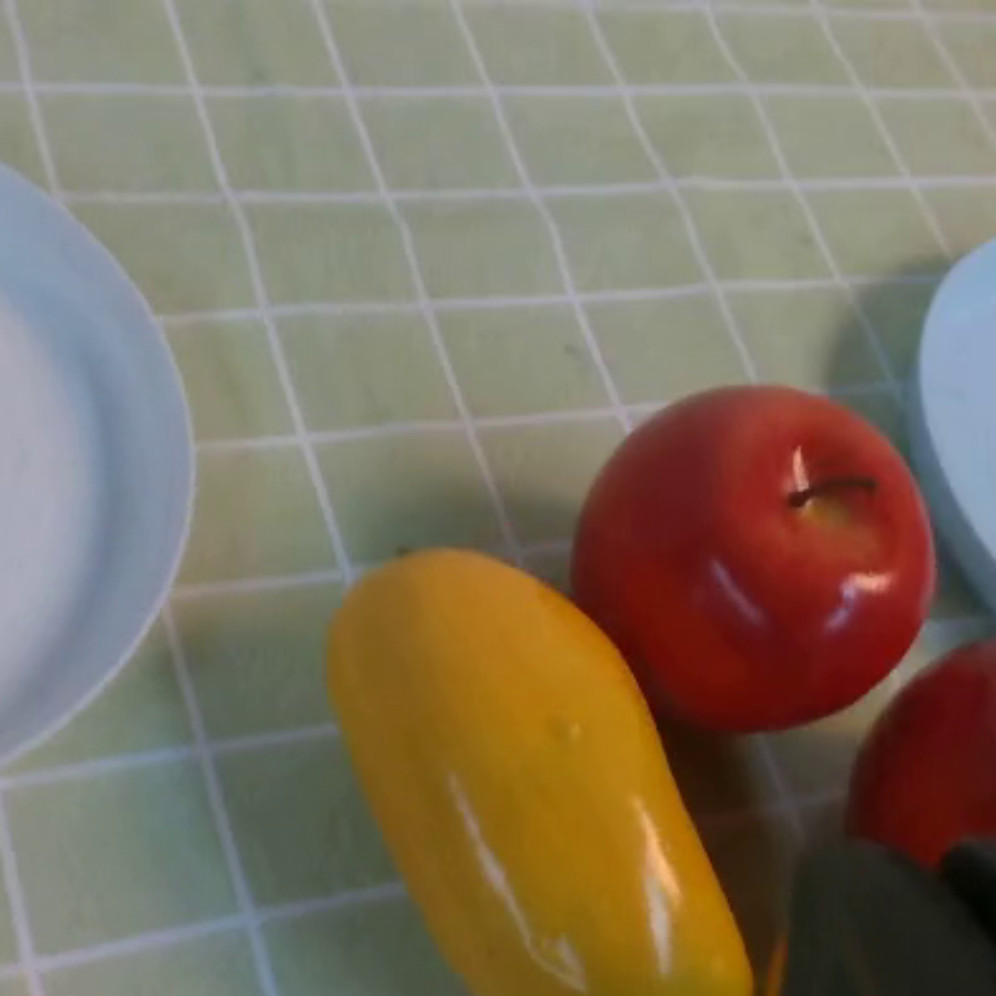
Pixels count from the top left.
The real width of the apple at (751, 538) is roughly 7.9 cm.
